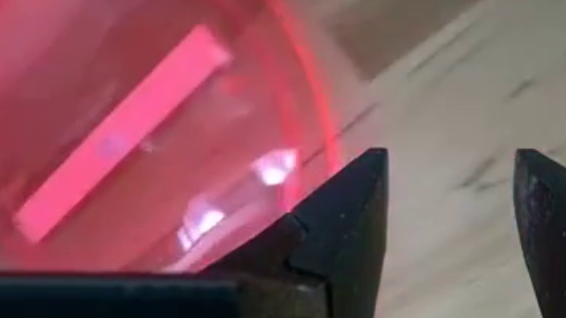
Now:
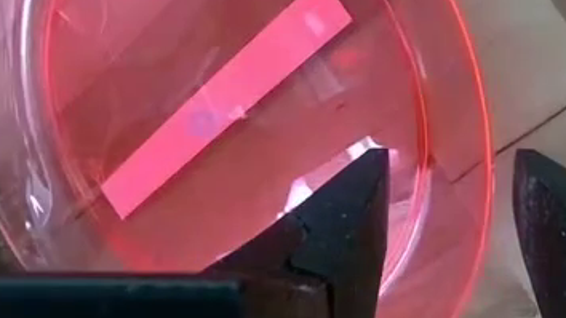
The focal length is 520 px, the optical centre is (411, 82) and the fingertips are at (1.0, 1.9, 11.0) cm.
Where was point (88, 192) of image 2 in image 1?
[4, 217]
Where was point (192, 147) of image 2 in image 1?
[98, 174]
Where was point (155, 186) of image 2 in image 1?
[66, 210]
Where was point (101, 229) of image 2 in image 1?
[19, 251]
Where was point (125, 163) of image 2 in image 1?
[39, 190]
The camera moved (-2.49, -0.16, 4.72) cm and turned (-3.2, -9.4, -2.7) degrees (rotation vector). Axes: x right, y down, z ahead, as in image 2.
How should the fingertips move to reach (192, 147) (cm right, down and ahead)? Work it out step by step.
Match in image 1: (98, 174)
Lens distortion: small
Corrected for the turn = (98, 174) rotated by (3.2, 9.4, 2.7) degrees = (203, 127)
Disparity in y = 127 - 147 = -20 px
Pixels from centre = 127 - 82 = 45 px
Depth = (focal length * move down - pixels from centre * move ahead) / disparity = (520 * (-0.16) - 45 * 4.72) / (-20) = (-83.2 - 212.4) / (-20) = -295.6 / (-20) = 14.8 cm
Right of the camera = (x - centre x) * depth / focal length = (192 - 411) * 14.8 / 520 = -6.2 cm
Down from the camera = (y - centre y) * depth / focal length = (147 - 82) * 14.8 / 520 = 1.9 cm
Offset = (right, down, depth) - fingertips = (-6.2, 1.9, 14.8) - (1.0, 1.9, 11.0) = (-7.2, 0.0, 3.8) cm
Is that point where the fingertips would close? no
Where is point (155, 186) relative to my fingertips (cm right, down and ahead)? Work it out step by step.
Match in image 1: (66, 210)
Lens distortion: small
Corrected for the turn = (66, 210) rotated by (3.2, 9.4, 2.7) degrees = (176, 157)
Disparity in y = 157 - 186 = -29 px
Pixels from centre = 157 - 82 = 75 px
Depth = (focal length * move down - pixels from centre * move ahead) / disparity = (520 * (-0.16) - 75 * 4.72) / (-29) = (-83.2 - 354) / (-29) = -437.2 / (-29) = 15.1 cm
Right of the camera = (x - centre x) * depth / focal length = (155 - 411) * 15.1 / 520 = -7.4 cm
Down from the camera = (y - centre y) * depth / focal length = (186 - 82) * 15.1 / 520 = 3.0 cm
Offset = (right, down, depth) - fingertips = (-7.4, 3.0, 15.1) - (1.0, 1.9, 11.0) = (-8.4, 1.1, 4.1) cm
Is that point where the fingertips would close? no
